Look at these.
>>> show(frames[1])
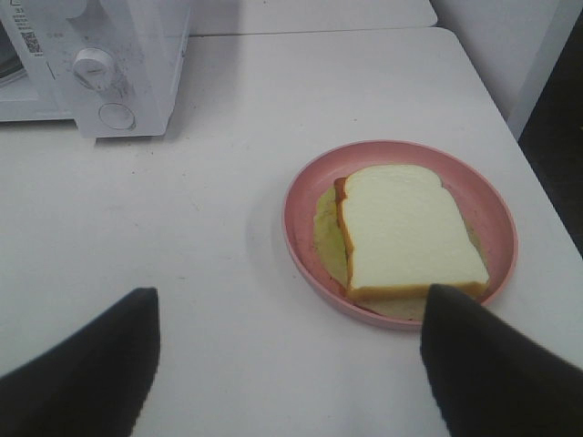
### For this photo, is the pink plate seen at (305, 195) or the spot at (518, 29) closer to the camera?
The pink plate seen at (305, 195) is in front.

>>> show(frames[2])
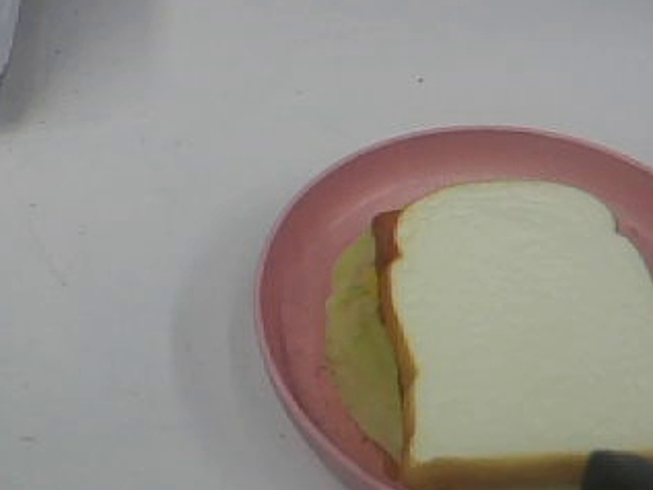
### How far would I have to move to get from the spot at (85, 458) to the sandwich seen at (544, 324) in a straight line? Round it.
About 7 in.

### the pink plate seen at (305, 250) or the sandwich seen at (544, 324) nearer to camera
It's the sandwich.

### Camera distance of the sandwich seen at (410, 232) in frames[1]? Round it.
The depth is 15 in.

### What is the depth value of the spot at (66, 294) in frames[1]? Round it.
Roughly 16 in.

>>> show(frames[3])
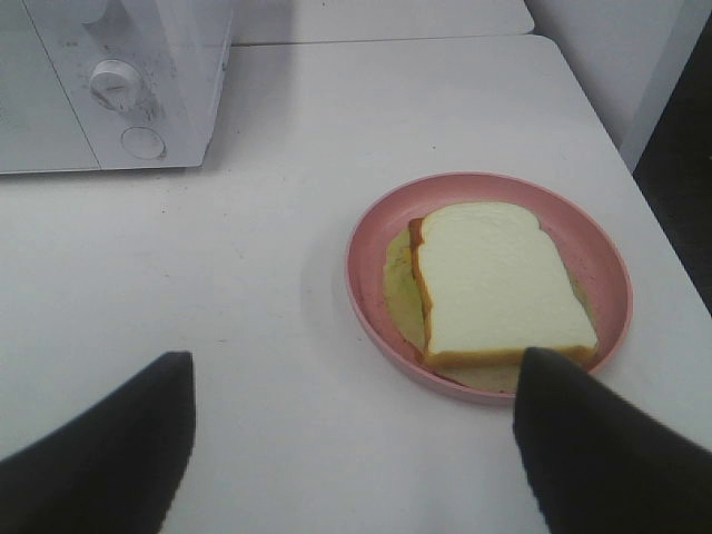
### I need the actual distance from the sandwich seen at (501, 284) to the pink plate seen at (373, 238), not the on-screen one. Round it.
It comes to 5 in.

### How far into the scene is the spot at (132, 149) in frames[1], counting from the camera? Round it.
21 in, roughly.

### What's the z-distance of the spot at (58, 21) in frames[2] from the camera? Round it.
Maybe 23 in.

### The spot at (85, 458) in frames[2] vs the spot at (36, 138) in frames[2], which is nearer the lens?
The spot at (85, 458) in frames[2], by the look of it.

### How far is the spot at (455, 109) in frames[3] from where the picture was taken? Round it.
Close to 23 in.

